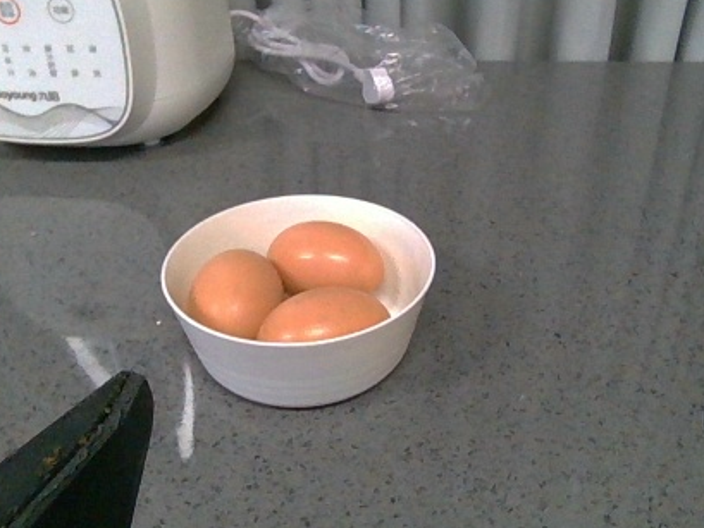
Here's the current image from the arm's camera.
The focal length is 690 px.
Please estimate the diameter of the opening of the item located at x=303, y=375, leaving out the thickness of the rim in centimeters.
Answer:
11
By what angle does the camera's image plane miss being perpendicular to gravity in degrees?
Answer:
57
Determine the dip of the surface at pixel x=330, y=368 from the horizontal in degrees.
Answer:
75
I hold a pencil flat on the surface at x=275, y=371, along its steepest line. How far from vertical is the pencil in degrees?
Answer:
15
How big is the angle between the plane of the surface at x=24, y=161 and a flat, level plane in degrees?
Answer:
0
